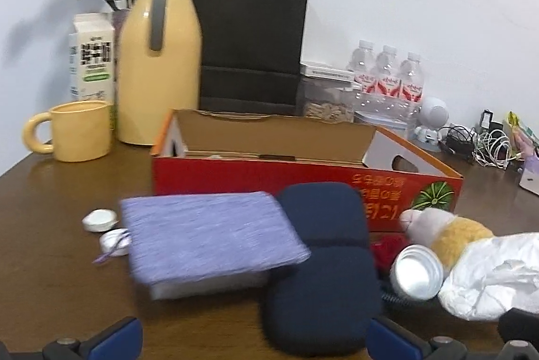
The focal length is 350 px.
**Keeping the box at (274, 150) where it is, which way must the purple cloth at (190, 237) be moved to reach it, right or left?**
right

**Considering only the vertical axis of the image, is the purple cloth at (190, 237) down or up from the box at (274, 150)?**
down

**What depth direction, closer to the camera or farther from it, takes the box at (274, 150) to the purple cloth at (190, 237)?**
closer

